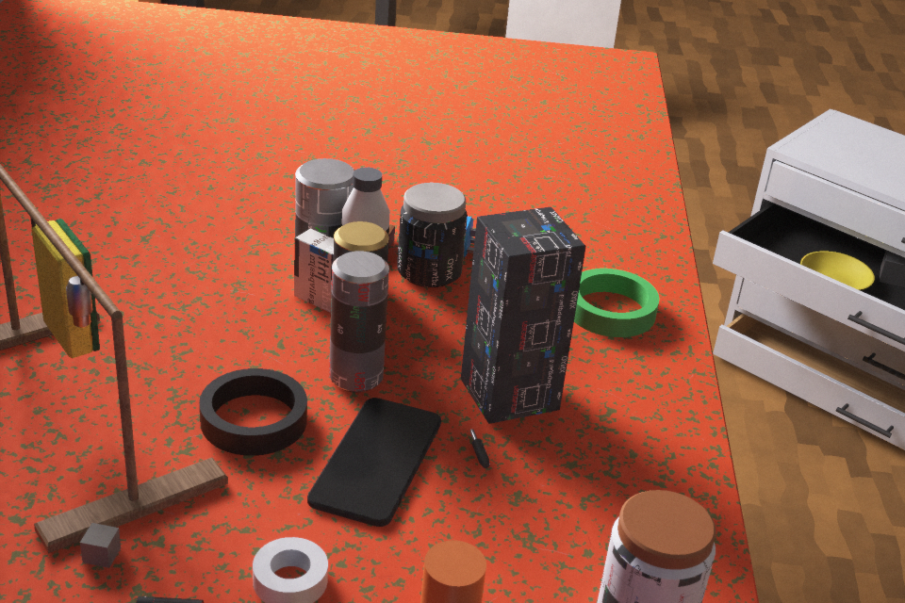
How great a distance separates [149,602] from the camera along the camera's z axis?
938 mm

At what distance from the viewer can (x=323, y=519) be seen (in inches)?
41.15

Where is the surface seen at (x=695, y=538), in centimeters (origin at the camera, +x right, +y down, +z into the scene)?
(17.6, 17.2, 88.9)

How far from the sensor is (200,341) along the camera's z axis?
1.241 meters

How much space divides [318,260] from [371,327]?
157mm

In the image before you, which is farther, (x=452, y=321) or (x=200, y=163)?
(x=200, y=163)

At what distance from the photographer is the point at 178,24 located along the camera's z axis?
1.925 m

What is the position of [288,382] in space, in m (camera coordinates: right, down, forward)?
(-0.155, 0.077, 1.158)

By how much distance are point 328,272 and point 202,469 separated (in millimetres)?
286

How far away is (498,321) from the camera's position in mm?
1106

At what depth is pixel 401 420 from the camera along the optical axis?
1149mm

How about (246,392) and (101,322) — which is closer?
(246,392)

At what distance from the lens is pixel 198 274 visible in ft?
4.403

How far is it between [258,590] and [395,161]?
0.758 metres

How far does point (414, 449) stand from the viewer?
3.662 feet

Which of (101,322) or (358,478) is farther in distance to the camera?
(101,322)

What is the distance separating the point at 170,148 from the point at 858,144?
167.6 cm
